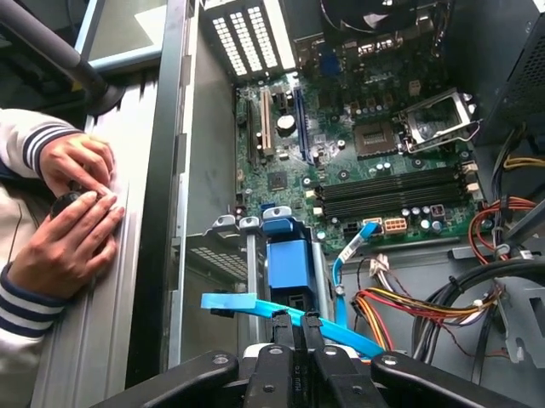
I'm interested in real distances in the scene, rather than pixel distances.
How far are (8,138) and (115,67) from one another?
0.606ft

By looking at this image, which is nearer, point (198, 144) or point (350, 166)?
point (198, 144)

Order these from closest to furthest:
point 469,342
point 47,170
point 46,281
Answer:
point 469,342 < point 46,281 < point 47,170

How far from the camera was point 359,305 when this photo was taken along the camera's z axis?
0.901ft

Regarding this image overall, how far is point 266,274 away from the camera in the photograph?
20.0 cm

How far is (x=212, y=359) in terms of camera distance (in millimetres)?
103

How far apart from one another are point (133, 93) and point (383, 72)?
37.6 centimetres

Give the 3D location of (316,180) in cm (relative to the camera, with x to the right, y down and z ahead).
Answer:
(4.7, -3.0, 36.3)

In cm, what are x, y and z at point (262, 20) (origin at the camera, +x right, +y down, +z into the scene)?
(-1.1, -20.7, 36.8)

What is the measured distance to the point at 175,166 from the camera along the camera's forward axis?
22.1cm

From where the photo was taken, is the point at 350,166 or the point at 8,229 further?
the point at 8,229

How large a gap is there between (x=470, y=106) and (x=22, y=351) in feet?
1.762

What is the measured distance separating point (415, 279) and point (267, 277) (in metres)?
0.178

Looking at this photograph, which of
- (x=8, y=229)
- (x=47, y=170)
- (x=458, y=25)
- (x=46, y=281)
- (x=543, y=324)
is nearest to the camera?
(x=543, y=324)

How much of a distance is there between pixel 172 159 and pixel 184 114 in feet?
0.138

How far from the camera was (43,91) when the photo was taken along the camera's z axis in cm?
165.3

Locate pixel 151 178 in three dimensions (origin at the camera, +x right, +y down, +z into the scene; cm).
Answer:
(-7.8, -1.9, 21.7)

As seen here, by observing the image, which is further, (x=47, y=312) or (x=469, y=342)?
(x=47, y=312)

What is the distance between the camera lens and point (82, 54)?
1.737ft

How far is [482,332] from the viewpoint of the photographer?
0.277 metres

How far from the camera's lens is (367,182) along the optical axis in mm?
342

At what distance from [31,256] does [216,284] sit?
216 millimetres

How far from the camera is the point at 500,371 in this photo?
0.268 m
